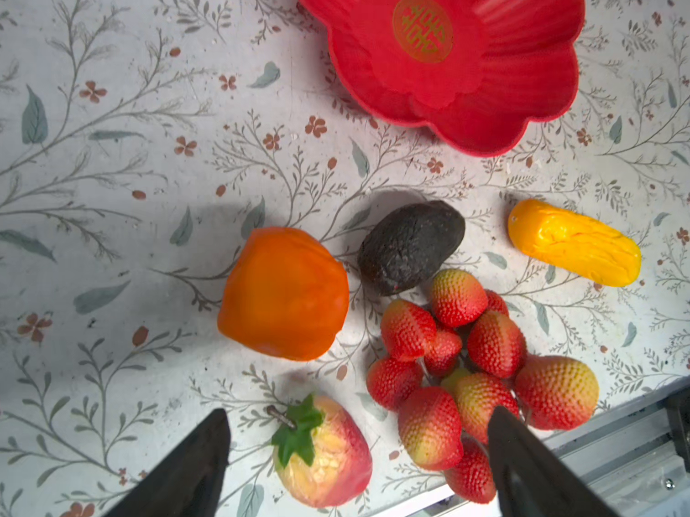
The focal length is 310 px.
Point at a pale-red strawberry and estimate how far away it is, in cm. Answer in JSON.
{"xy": [459, 301], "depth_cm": 20.2}
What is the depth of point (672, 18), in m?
0.380
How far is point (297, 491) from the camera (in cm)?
16.8
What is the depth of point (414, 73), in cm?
26.6
